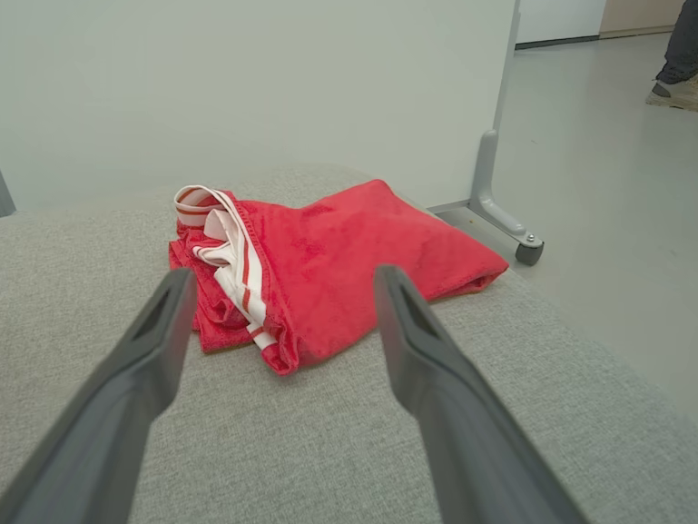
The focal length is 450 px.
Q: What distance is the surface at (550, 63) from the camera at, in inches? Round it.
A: approx. 117 inches
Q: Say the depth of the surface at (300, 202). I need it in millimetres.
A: approx. 443 millimetres
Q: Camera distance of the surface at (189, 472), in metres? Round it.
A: approx. 0.20 metres
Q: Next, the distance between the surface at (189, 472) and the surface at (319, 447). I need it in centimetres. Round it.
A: approx. 6 centimetres
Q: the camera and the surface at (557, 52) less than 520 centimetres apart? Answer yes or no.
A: yes
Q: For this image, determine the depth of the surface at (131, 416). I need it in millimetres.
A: approx. 66 millimetres
